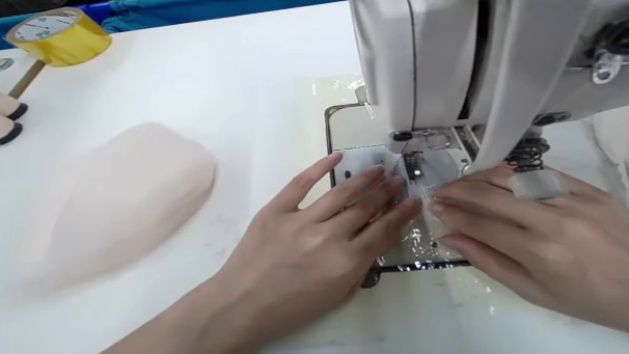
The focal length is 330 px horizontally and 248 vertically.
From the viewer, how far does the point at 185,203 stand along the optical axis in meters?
0.280

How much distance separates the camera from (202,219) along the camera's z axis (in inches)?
11.58

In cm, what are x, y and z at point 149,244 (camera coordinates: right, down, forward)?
(-11.7, 6.0, 27.9)

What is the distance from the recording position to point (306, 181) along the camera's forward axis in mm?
227

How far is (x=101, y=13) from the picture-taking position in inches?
19.92

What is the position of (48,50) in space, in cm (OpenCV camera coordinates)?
(-34.5, -21.4, 41.3)

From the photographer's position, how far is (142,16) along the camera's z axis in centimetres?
52.8

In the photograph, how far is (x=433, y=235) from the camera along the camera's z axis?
254mm

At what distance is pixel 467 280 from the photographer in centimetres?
23.8

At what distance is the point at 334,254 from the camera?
8.04 inches

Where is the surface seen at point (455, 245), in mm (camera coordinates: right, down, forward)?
(91, 55, 230)

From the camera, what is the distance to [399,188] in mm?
265
